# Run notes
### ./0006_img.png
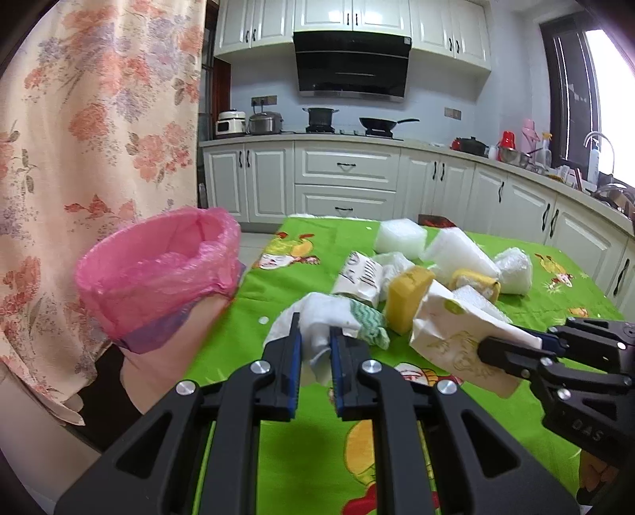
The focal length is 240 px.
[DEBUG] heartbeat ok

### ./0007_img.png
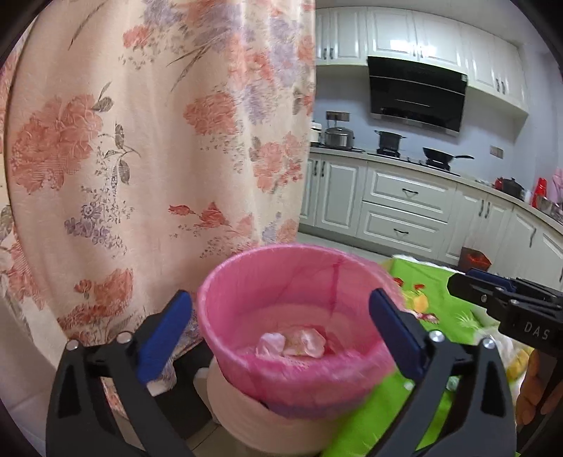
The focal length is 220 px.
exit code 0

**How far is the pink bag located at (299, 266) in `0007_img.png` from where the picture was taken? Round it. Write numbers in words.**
Thirty-six centimetres.

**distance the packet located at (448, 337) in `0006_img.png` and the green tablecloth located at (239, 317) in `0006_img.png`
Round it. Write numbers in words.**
Twenty-two centimetres.

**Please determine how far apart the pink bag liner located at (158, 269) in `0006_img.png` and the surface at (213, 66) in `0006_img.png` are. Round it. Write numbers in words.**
Two hundred forty-seven centimetres.

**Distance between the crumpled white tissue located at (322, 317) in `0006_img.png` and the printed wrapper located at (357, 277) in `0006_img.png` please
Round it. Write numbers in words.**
Fifteen centimetres.

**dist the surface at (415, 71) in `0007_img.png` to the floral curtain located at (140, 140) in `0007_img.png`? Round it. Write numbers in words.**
Two hundred three centimetres.

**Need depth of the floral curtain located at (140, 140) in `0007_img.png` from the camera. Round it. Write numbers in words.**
Twenty-one centimetres.

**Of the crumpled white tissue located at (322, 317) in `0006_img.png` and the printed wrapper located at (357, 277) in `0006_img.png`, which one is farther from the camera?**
The printed wrapper.

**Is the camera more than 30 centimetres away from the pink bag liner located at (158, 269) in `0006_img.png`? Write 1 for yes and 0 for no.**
0

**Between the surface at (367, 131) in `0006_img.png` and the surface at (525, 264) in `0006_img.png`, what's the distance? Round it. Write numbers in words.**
One hundred seventy-five centimetres.

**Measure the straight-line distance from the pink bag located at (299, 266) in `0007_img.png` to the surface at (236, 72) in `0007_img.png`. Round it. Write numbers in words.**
Thirty-three centimetres.

